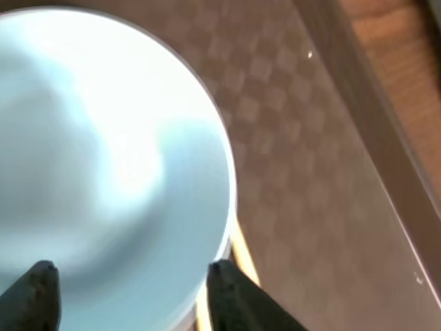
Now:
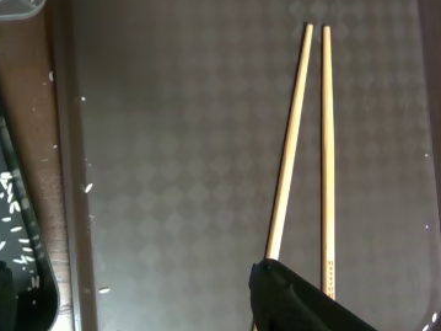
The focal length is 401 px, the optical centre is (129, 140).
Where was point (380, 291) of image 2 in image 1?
out of view
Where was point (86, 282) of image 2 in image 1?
out of view
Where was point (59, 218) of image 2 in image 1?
out of view
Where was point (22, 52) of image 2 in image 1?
out of view
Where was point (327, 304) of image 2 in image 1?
on the gripper
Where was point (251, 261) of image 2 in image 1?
out of view
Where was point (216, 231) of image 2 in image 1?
out of view
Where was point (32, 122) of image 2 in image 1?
out of view
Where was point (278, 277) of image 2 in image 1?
on the gripper
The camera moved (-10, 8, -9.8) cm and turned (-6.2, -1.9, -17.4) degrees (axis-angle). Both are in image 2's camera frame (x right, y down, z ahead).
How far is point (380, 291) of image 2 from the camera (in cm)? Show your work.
Match in image 1: out of view, so can't triangulate
Estimated depth ~ 29.4 cm
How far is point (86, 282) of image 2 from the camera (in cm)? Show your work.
Match in image 1: out of view, so can't triangulate
Estimated depth ~ 24.7 cm
